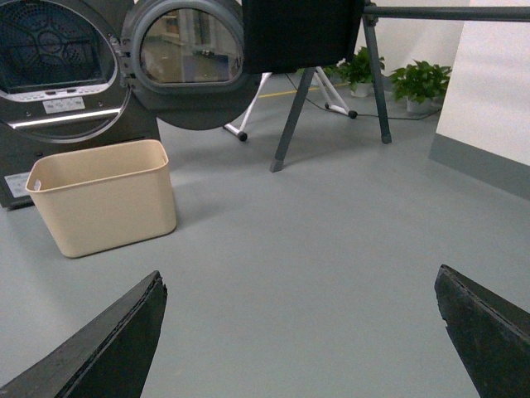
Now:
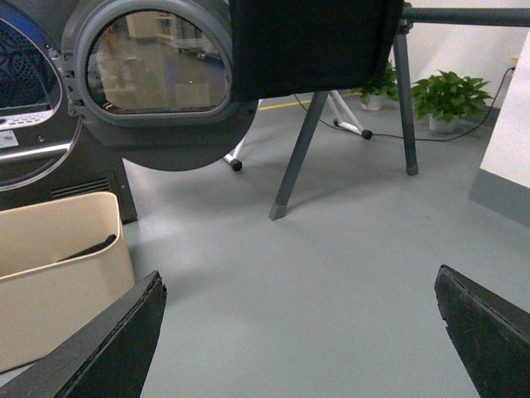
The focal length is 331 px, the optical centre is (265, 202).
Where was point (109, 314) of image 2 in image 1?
on the gripper
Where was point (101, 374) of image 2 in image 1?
on the gripper
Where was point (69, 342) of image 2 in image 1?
on the gripper
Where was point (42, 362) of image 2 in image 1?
on the gripper
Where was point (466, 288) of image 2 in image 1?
on the gripper
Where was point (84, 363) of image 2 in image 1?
on the gripper
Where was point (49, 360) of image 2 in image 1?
on the gripper
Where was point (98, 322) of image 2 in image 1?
on the gripper
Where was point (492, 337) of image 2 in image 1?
on the gripper
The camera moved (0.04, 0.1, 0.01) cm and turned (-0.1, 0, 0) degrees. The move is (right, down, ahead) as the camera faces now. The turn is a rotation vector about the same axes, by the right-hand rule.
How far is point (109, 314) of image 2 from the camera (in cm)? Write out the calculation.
Same point in image 1: it moves with the camera, so can't triangulate
Estimated depth ≈ 7.8 cm
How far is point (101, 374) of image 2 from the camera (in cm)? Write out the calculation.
Same point in image 1: it moves with the camera, so can't triangulate
Estimated depth ≈ 6.8 cm
